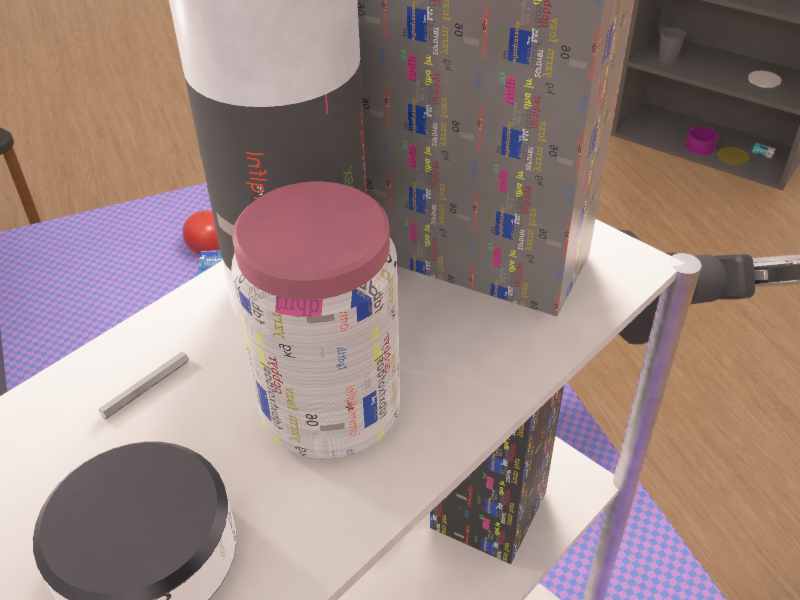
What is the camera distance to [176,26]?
15.98 inches

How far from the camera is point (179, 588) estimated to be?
14.52 inches

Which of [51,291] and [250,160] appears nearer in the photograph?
[250,160]

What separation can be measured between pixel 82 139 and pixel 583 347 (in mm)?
2761

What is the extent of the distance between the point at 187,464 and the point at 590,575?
20.76 inches

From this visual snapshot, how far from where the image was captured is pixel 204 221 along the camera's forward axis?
127.9 centimetres

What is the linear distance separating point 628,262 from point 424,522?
0.27 metres

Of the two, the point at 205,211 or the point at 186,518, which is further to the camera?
the point at 205,211

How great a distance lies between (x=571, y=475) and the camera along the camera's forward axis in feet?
2.38

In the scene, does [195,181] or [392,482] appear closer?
[392,482]

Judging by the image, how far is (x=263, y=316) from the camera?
0.38m

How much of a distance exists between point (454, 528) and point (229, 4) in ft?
1.44

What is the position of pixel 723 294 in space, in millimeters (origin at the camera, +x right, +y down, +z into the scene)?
(383, -7, 1038)

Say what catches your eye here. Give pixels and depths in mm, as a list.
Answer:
- jar (319, 316): 376 mm

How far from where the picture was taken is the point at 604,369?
2.15 meters

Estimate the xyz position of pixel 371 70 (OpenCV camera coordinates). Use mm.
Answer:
(-15, -123, 471)

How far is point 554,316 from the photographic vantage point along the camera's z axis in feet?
1.72

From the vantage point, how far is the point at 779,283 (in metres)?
1.08
